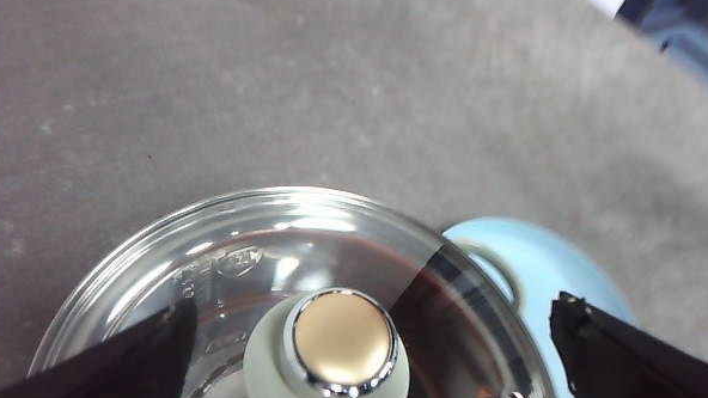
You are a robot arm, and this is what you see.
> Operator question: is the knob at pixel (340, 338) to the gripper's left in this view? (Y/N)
Y
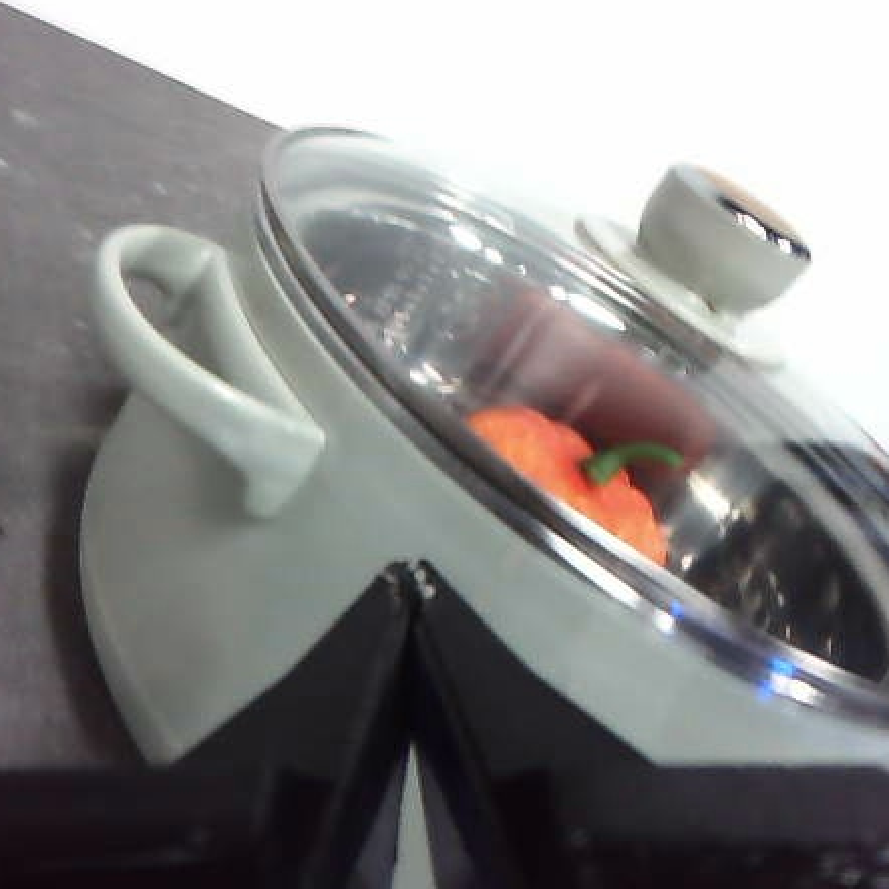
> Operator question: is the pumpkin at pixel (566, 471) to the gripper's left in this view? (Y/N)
N
